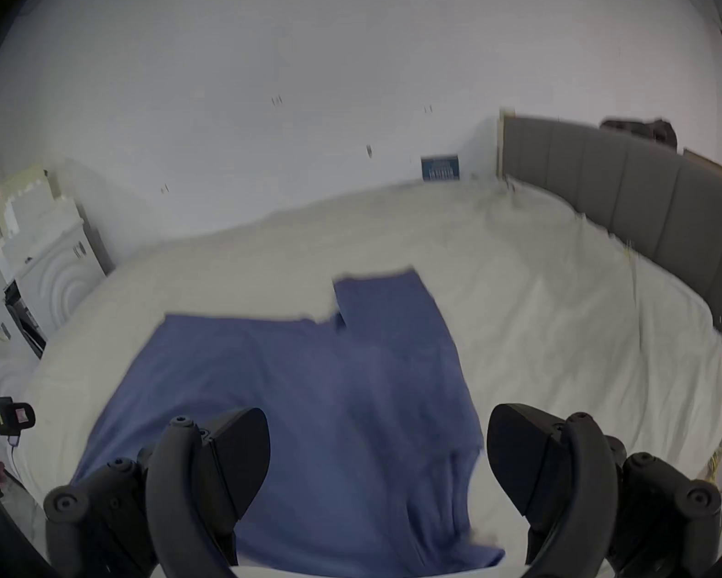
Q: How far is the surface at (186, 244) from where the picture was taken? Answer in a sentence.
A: The camera is 99.3 cm from the surface at (186, 244).
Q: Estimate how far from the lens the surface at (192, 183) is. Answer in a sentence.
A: I'd estimate 97.6 cm.
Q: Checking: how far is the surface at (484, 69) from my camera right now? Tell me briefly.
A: Around 78.1 cm.
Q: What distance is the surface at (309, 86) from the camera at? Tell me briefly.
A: Maybe 81.7 cm.
